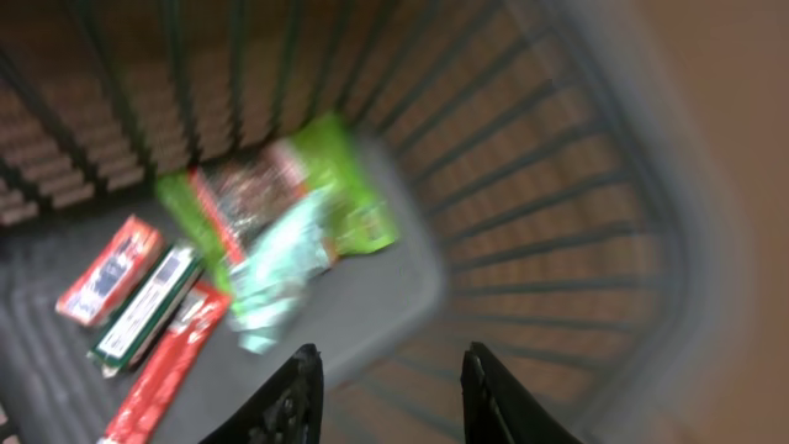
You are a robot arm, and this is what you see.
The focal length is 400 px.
Question: To place the grey grid basket @ (152,85) at the red packet @ (204,307), would a person move it down or up in the picture?
Answer: down

Question: in the photo, which way should the gripper shift sideways to get in line with the white barcode label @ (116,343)?
Answer: left

Question: Looking at this shot, are the fingertips on the right side of the green packet @ (143,313)? Write 1 for yes and 0 for no.
Answer: 1

Question: Is the hand placed to the left of the red packet @ (204,307)? Write 1 for yes and 0 for no.
Answer: 0

Question: If we want the gripper closer to the grey grid basket @ (152,85), do we nudge it right or left?
Answer: left

